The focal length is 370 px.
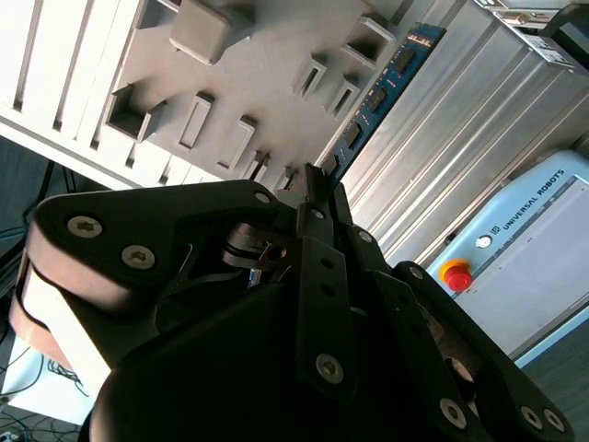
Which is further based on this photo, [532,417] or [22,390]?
[22,390]

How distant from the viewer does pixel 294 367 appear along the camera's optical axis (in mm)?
71

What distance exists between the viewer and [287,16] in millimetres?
319

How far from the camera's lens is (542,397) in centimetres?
9.3

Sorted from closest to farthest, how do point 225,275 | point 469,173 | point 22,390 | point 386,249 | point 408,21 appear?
1. point 225,275
2. point 408,21
3. point 469,173
4. point 386,249
5. point 22,390

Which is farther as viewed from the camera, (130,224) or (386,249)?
(386,249)

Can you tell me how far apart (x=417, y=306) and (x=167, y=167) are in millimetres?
362

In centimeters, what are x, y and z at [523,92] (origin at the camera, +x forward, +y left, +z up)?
(35.5, -22.6, 12.3)

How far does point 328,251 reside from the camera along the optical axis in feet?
0.344

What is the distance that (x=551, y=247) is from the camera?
41.9cm

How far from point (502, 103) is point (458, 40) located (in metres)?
0.080

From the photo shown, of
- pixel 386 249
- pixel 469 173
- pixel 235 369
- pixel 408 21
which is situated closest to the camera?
pixel 235 369

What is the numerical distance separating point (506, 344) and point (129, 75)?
56.5cm

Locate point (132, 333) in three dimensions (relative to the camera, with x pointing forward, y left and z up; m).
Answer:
(0.070, 0.031, -0.022)

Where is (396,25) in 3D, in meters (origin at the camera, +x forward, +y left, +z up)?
(0.325, -0.092, 0.173)

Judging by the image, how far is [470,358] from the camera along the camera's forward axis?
10.1 cm

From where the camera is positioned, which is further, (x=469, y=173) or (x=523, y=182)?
(x=469, y=173)

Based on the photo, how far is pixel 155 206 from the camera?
3.55 inches

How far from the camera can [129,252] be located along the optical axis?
7.4 centimetres

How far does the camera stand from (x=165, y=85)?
351mm

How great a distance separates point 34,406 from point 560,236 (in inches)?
89.82

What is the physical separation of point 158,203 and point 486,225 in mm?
388

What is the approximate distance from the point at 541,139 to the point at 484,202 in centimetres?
8.5
